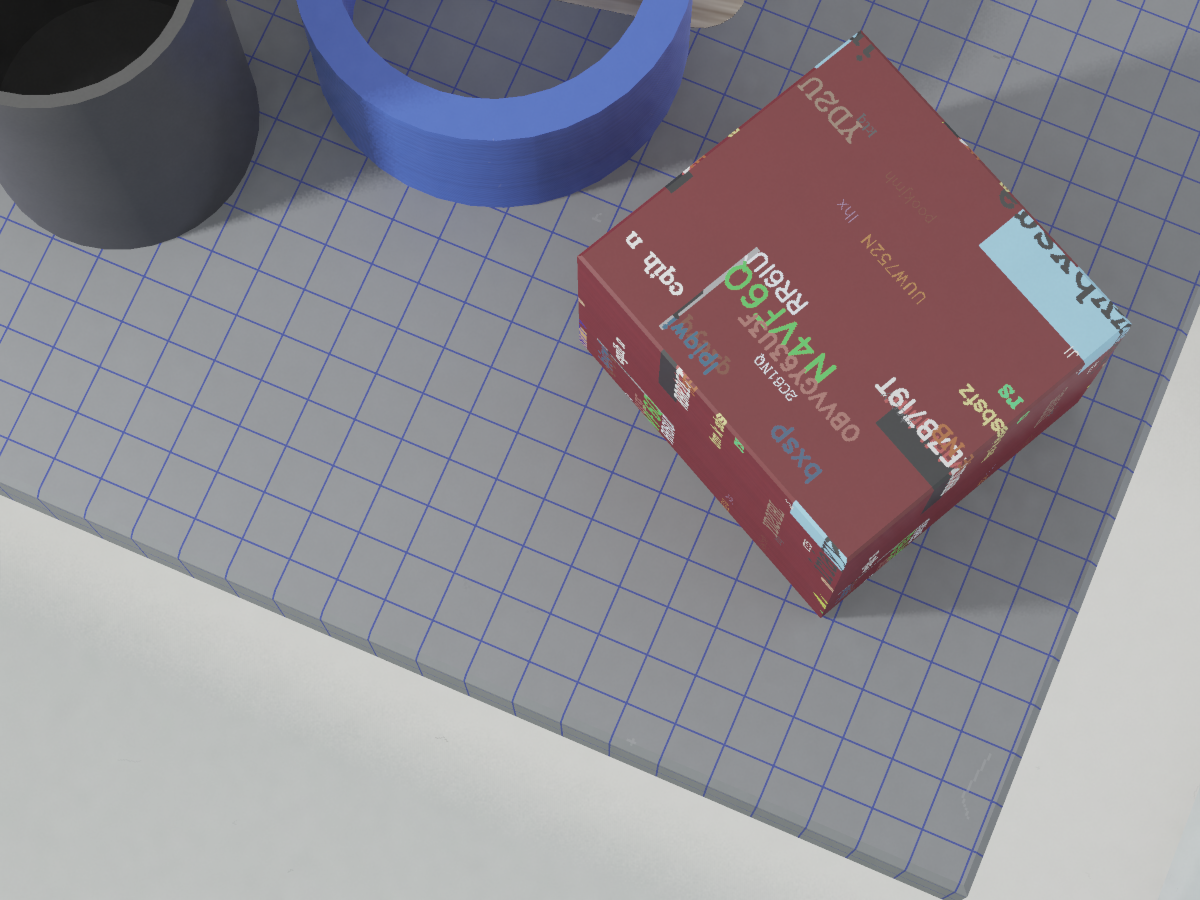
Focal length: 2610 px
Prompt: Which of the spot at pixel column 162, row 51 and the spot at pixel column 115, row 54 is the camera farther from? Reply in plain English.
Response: I'd go with the spot at pixel column 115, row 54.

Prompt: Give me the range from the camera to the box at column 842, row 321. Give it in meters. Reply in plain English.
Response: Maybe 0.576 m.

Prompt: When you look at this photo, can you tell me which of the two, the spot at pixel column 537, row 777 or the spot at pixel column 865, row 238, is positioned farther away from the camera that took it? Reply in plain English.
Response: I'd go with the spot at pixel column 537, row 777.

